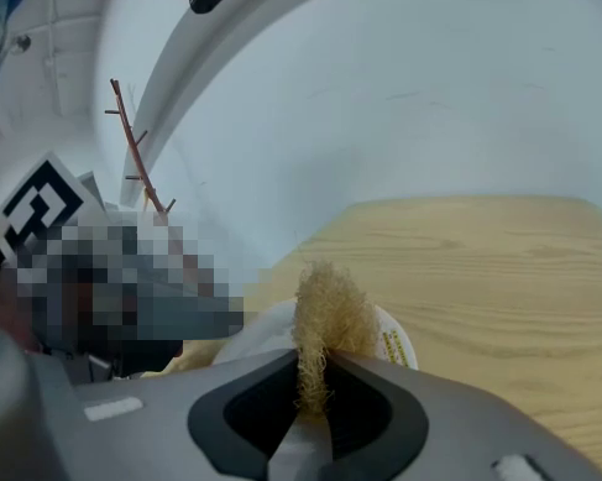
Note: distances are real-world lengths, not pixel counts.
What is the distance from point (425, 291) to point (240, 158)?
713 mm

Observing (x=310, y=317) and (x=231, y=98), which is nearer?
(x=310, y=317)

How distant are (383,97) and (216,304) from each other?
1.563ft

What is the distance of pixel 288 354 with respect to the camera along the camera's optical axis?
0.295 ft

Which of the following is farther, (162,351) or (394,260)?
(394,260)

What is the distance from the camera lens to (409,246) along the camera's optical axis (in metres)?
0.224

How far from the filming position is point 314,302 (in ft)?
0.339

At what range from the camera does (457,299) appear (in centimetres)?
12.5

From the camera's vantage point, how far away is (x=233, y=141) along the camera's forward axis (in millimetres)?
642

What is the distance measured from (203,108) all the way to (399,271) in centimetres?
88.5

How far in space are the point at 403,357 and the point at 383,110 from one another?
0.455 meters

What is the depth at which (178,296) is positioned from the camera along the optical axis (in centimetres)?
10.7

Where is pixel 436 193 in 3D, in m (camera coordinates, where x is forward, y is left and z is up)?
(0.358, -0.304, 0.112)

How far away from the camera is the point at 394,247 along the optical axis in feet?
0.767

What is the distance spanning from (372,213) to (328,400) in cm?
36.3

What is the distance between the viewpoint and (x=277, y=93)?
0.459 metres

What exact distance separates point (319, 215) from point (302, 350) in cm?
52.4

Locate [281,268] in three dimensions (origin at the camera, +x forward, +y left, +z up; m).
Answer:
(0.292, 0.032, -0.045)

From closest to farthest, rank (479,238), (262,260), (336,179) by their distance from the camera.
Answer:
(479,238) → (336,179) → (262,260)

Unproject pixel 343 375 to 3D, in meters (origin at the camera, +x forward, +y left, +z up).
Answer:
(0.075, -0.020, -0.065)

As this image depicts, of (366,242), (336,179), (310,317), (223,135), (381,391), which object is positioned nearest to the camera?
(381,391)

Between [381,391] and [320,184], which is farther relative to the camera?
[320,184]

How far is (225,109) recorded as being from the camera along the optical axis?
58.2 cm
